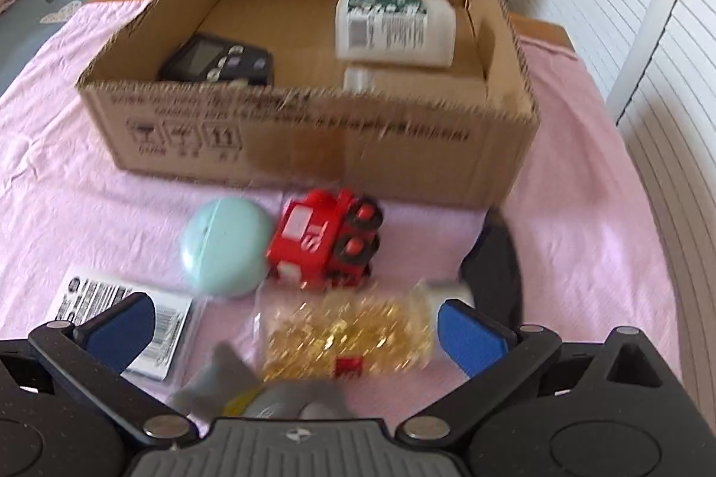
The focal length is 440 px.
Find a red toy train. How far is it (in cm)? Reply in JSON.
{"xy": [325, 245], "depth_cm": 21.1}
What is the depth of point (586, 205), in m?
0.247
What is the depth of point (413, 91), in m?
0.292
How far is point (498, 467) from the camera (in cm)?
4.5
